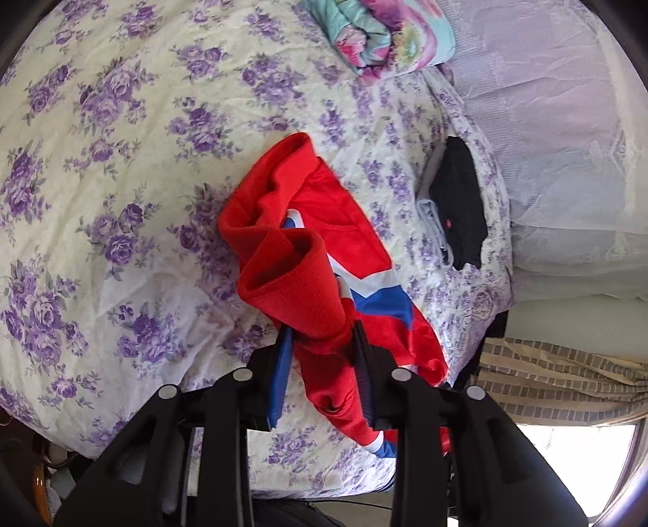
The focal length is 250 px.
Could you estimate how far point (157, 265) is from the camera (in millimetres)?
145

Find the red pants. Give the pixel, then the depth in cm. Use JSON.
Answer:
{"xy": [316, 259], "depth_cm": 9.7}

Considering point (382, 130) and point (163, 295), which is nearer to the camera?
point (163, 295)

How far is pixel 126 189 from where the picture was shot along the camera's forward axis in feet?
0.410

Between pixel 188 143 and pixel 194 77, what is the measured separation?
0.221 ft

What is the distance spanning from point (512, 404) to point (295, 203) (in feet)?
3.577

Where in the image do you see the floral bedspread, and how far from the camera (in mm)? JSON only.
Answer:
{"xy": [121, 202], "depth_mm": 124}

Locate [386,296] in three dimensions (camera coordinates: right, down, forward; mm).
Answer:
(96, 43, 352)

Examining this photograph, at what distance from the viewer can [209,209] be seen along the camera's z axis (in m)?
0.171

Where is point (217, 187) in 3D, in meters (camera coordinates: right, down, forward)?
(-0.080, -0.062, 0.174)

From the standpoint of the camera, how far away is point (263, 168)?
190mm

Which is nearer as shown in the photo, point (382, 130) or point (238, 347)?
point (238, 347)

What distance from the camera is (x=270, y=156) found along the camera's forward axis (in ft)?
0.637

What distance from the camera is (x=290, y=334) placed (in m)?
0.109

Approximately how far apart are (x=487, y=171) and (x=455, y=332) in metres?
0.518

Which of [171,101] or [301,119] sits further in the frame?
[301,119]

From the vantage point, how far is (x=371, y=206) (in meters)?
0.340

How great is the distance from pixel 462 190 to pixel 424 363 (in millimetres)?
362

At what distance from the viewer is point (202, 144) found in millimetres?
162
